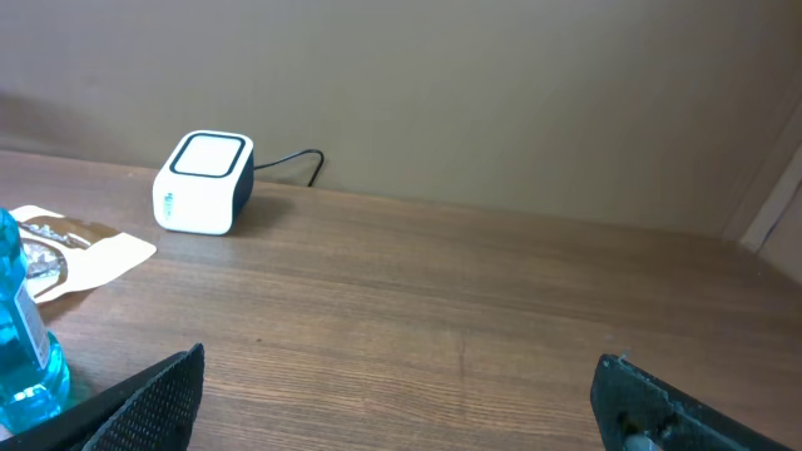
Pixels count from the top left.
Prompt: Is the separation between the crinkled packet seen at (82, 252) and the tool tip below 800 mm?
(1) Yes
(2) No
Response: 1

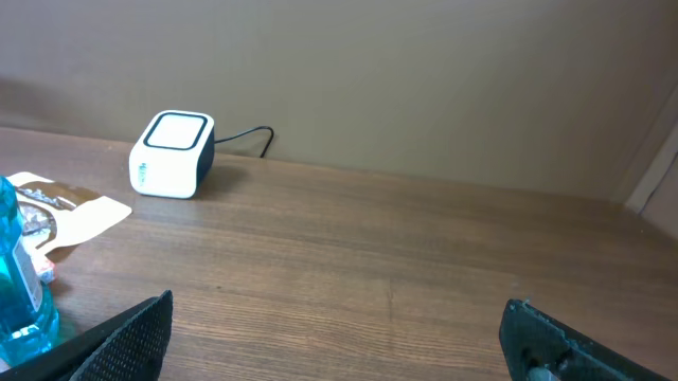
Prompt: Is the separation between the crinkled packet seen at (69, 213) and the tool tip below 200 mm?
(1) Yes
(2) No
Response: 2

